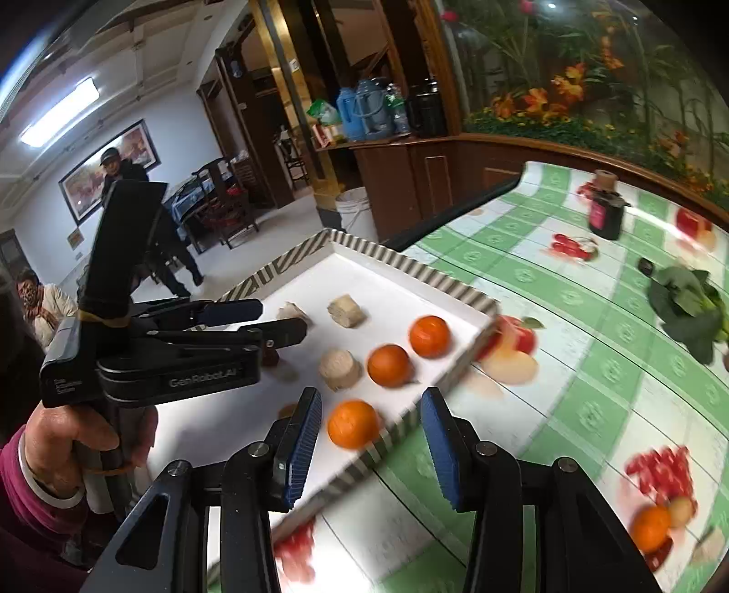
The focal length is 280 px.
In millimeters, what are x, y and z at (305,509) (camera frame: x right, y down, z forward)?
(-34, 104, 131)

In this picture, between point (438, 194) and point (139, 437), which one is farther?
point (438, 194)

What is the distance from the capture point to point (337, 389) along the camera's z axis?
8.30 inches

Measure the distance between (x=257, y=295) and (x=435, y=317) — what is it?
0.198 metres

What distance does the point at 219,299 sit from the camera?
10.49 inches

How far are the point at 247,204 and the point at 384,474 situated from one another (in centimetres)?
334.0

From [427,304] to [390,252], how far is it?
0.202ft

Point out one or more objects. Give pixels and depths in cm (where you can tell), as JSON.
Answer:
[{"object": "green checked cloth", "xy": [569, 329], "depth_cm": 19.9}, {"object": "lone orange", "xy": [651, 529]}]

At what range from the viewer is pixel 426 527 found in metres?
0.131

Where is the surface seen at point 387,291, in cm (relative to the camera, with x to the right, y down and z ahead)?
(2.0, -3.3, 27.6)

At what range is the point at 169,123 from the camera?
2.638 meters

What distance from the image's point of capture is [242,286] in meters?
0.279

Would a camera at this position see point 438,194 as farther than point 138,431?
Yes

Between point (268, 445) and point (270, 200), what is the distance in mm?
3782

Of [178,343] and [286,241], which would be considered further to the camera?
[286,241]

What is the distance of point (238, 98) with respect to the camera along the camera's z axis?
2.260m

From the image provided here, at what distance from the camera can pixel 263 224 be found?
2.988 metres

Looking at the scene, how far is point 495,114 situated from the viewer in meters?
0.885
